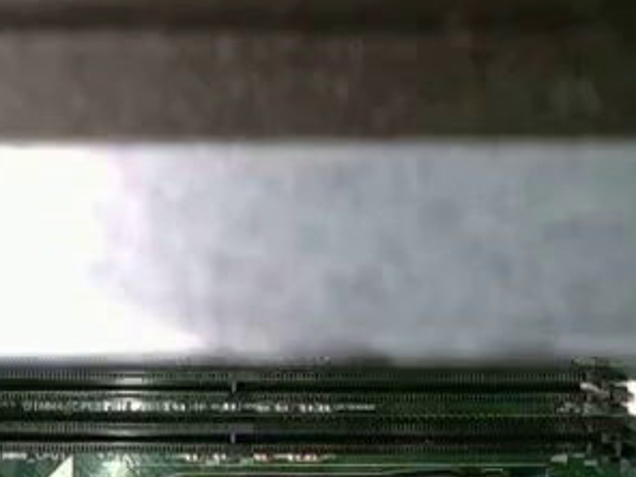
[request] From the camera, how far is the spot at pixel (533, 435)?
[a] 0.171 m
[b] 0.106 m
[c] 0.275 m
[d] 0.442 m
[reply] a
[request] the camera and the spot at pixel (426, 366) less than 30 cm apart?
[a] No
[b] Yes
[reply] b
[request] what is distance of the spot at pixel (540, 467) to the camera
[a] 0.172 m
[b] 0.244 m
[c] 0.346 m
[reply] a
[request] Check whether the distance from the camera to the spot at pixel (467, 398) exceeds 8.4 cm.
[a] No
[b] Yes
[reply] b
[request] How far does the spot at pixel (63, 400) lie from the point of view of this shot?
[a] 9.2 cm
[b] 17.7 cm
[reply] b
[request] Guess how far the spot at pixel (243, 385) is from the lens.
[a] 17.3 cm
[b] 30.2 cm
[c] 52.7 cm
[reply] a
